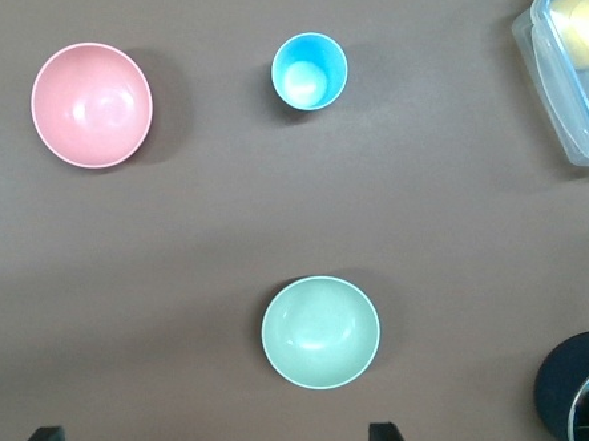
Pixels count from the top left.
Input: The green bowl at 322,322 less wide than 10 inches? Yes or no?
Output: Yes
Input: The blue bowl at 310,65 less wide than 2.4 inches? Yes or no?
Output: No
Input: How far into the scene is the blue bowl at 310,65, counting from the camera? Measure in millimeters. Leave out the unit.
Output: 591
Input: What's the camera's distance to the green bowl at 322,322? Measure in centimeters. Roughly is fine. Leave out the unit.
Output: 64
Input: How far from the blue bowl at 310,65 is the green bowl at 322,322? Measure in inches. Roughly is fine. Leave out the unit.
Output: 12
